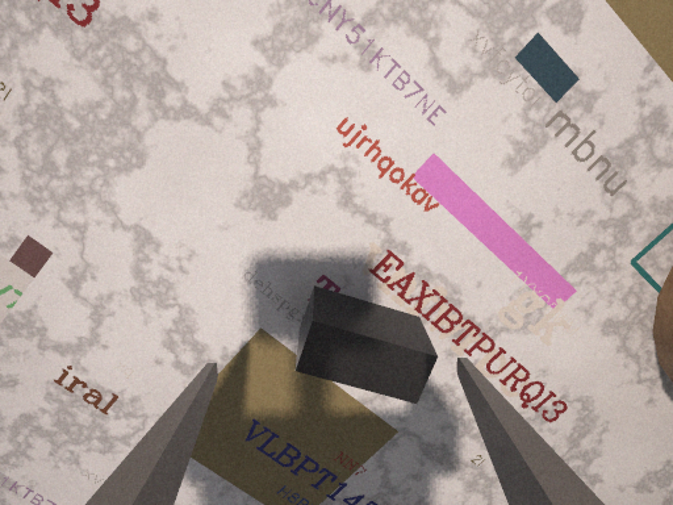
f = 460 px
viewer distance to the block at (364, 346): 186 mm
range offset the surface at (5, 483) behind the surface at (162, 253): 36 mm
camera depth of the surface at (497, 157): 202 mm
